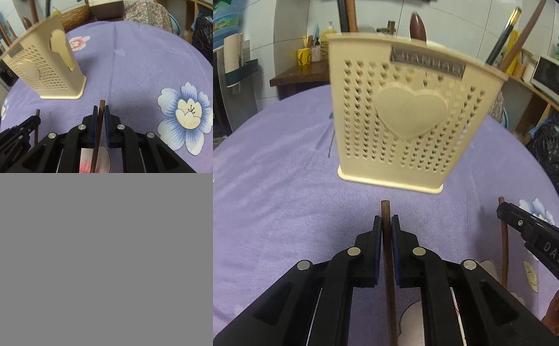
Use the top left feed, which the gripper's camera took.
<question>From where this photo was taken, how far away is pixel x=41, y=111?</question>
<answer>7.4 inches.</answer>
<question>distance from the lilac tablecloth @ x=139, y=63 to pixel x=79, y=117?</question>
<answer>6.8 inches</answer>
<question>What distance separates the lilac tablecloth @ x=139, y=63 from the camera?</question>
<answer>The camera is 8.3 inches from the lilac tablecloth @ x=139, y=63.</answer>
<question>Order pixel x=174, y=50 and pixel x=48, y=91 by distance to the camera: which is closest?</question>
<answer>Pixel x=48, y=91 is closest.</answer>
<question>Which is nearer to the camera, would you say: pixel x=36, y=139 or pixel x=167, y=58?</question>
<answer>Pixel x=36, y=139 is the nearer one.</answer>
<question>I want to know how far pixel x=79, y=117 is from the camera.</question>
<answer>Roughly 6.4 inches from the viewpoint.</answer>
<question>what depth is pixel x=21, y=119 at</question>
<answer>Somewhere near 7.2 inches.</answer>
